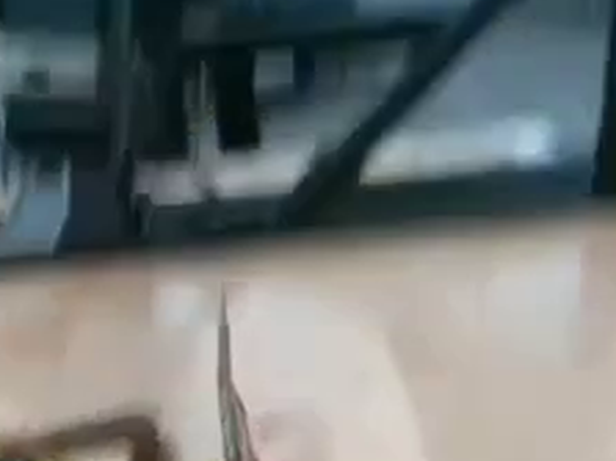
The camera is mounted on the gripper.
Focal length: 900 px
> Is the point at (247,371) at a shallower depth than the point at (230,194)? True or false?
true
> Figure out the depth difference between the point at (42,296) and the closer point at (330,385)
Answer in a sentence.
The depth offset of the point at (42,296) relative to the point at (330,385) is 11.3 centimeters.
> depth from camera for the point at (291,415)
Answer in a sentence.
The point at (291,415) sits 45.4 centimeters from the camera.
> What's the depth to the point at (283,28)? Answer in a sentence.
Along the camera's viewing axis, the point at (283,28) is 102.7 centimeters out.
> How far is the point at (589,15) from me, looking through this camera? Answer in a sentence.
The depth of the point at (589,15) is 63.0 centimeters.
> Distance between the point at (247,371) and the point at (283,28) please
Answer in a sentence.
distance from the point at (247,371) to the point at (283,28) is roughly 60.9 centimeters
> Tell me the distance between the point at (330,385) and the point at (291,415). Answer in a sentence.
Measured point to point, the point at (330,385) and the point at (291,415) are 3.3 centimeters apart.
